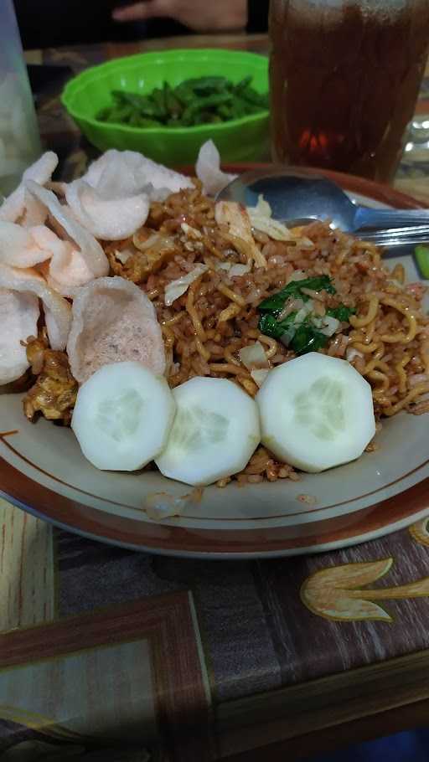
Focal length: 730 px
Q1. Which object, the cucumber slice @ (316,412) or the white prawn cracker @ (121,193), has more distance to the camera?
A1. the white prawn cracker

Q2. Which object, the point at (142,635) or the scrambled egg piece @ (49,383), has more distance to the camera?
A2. the scrambled egg piece @ (49,383)

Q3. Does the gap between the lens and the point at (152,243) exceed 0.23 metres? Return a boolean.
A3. true

